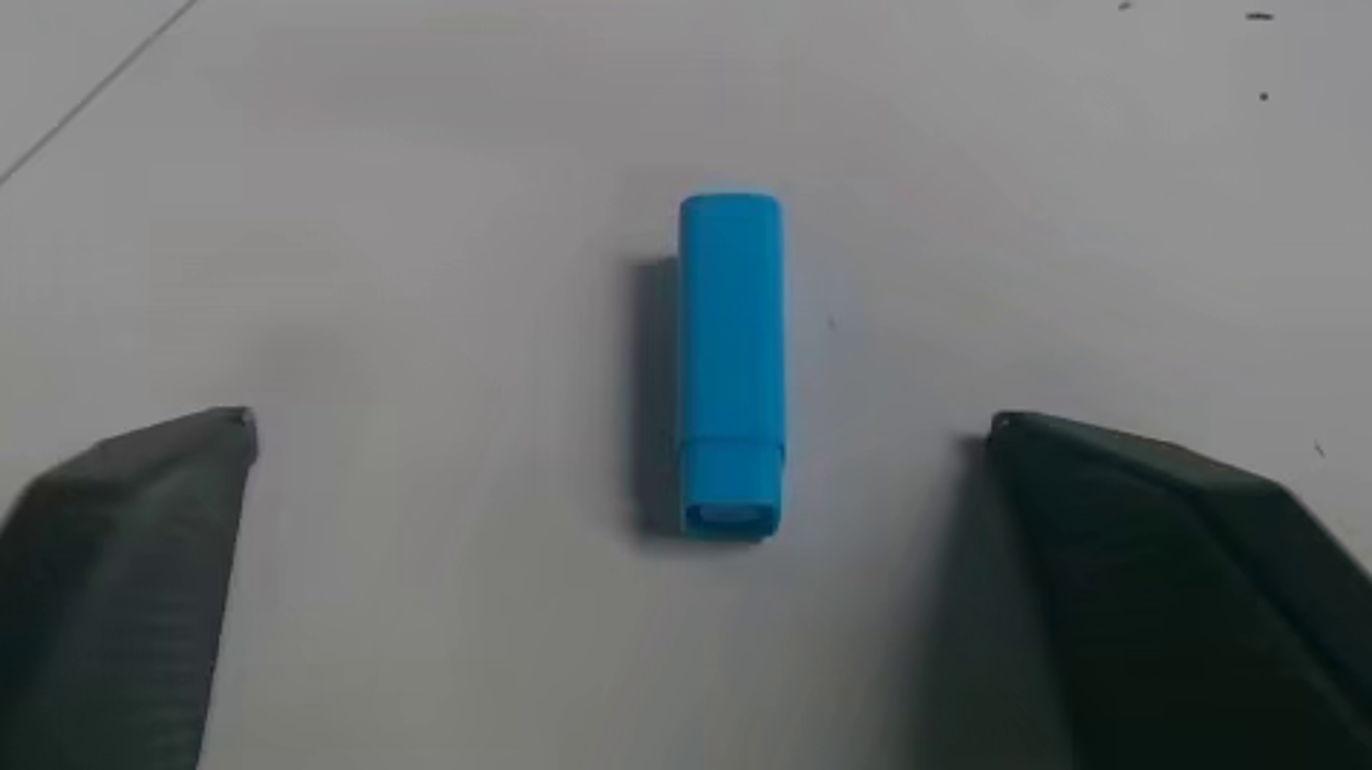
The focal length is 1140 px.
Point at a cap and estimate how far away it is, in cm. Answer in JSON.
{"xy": [736, 367], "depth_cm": 10.3}
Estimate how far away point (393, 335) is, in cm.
12.5
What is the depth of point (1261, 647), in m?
0.063
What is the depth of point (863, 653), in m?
0.098
